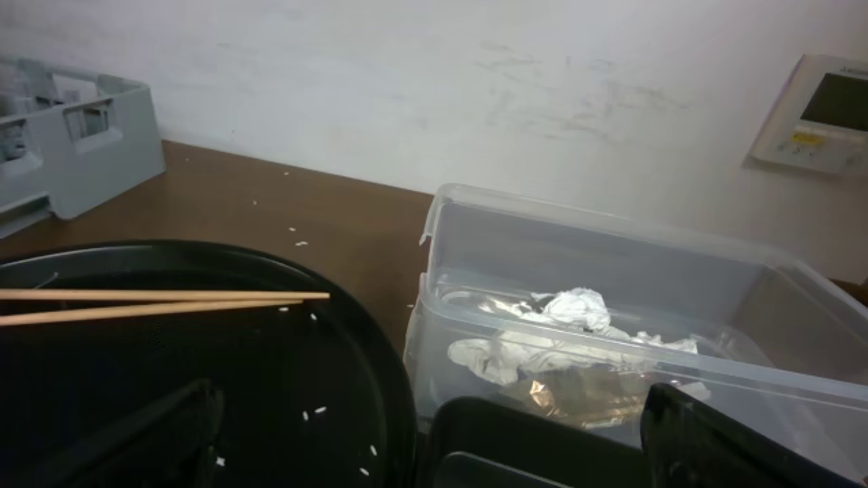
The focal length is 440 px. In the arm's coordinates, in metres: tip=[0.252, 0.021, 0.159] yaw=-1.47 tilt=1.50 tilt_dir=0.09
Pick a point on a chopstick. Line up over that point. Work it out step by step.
Chopstick: pixel (158, 309)
Going straight down, the gripper lands: below the picture
Error right in the picture ≈ -0.187 m
Error up in the picture ≈ 0.202 m
Picture right, in the arm's axes = (cos(yaw), sin(yaw)) = (cos(-1.47), sin(-1.47)) = (0.101, -0.995)
Picture up, in the arm's axes = (-sin(yaw), cos(yaw)) = (0.995, 0.101)
Move = error right · picture right + error up · picture up = -0.187 · (0.101, -0.995) + 0.202 · (0.995, 0.101) = (0.182, 0.206) m
Target = tip + move = (0.252, 0.021) + (0.182, 0.206) = (0.434, 0.227) m
Distance to move = √(0.182² + 0.206²) = 0.275 m
Lined up already (within 0.02 m)? 0.275 ≥ 0.02, so no
